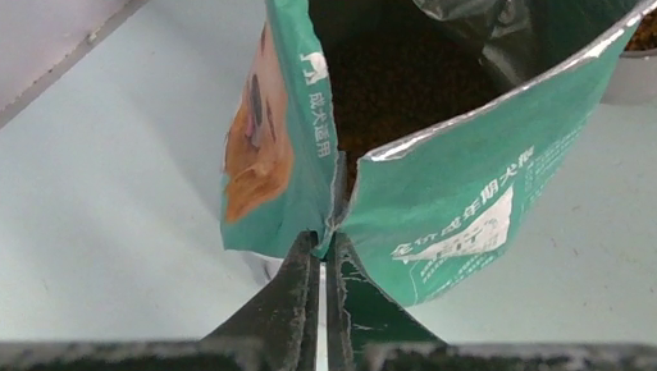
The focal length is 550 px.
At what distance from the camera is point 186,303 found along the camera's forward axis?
0.487 m

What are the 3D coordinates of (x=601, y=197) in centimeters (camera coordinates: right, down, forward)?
(22.9, 1.0, 46.0)

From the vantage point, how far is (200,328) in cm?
47.9

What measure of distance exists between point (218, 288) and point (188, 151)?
136 mm

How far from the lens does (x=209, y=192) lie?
51.4cm

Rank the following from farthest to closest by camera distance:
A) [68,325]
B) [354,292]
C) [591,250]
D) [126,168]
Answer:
1. [126,168]
2. [68,325]
3. [591,250]
4. [354,292]

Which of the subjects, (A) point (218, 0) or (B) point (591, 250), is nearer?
(B) point (591, 250)

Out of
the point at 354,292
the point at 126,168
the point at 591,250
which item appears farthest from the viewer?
the point at 126,168

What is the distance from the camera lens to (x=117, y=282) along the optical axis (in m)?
0.503

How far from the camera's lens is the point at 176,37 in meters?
0.572

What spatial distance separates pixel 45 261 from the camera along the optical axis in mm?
519

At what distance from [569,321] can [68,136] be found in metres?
0.496

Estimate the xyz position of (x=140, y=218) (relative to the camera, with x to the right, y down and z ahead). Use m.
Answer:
(-0.177, 0.030, 0.518)

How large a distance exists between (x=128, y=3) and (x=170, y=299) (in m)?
0.333

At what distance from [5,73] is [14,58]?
0.020 m

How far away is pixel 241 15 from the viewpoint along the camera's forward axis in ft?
1.863

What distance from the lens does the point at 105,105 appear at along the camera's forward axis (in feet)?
1.840

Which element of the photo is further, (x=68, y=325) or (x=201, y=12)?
(x=201, y=12)

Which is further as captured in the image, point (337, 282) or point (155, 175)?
point (155, 175)

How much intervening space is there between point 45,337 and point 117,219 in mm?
121

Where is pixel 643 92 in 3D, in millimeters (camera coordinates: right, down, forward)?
(271, -80, 467)

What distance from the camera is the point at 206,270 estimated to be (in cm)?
49.4

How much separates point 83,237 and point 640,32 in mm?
537
